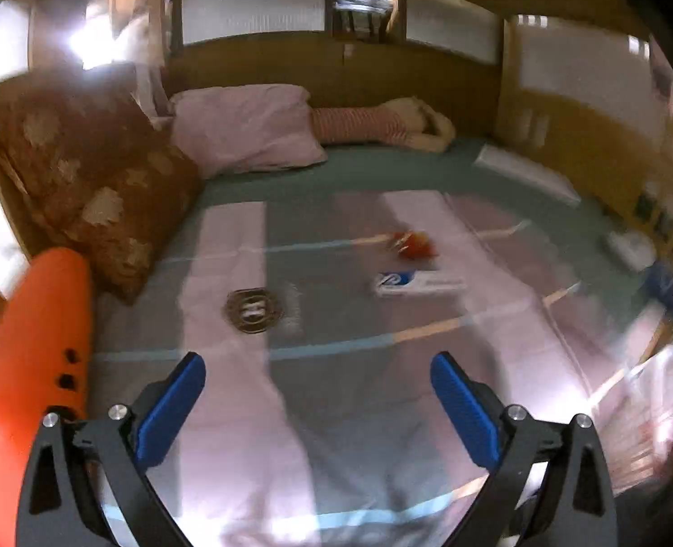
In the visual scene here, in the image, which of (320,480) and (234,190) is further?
(234,190)

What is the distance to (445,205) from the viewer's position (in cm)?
61.0

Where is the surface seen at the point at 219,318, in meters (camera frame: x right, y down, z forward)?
(-0.152, 0.059, 0.336)

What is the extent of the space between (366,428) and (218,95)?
102.0 cm

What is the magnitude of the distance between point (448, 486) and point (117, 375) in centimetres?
39.5

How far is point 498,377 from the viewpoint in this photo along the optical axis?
0.277m

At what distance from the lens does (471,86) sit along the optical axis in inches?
47.80

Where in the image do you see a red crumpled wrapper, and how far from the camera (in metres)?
(414, 246), 0.431 metres

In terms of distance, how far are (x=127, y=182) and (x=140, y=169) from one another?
4.9 cm

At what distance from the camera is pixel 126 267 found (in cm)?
33.7

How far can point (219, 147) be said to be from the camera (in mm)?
687

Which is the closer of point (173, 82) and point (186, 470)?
point (186, 470)

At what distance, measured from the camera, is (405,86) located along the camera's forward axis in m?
1.177

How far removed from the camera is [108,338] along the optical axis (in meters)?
0.289

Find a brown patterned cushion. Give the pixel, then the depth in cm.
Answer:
(89, 181), 29.5 cm

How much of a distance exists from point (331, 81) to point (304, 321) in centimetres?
124.0

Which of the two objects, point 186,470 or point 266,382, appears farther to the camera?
point 266,382

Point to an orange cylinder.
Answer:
(35,379)

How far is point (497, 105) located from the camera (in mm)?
1311

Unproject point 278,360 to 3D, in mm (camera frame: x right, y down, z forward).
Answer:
(-65, 99, 299)

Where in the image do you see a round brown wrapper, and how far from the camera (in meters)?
(254, 307), 0.358 meters
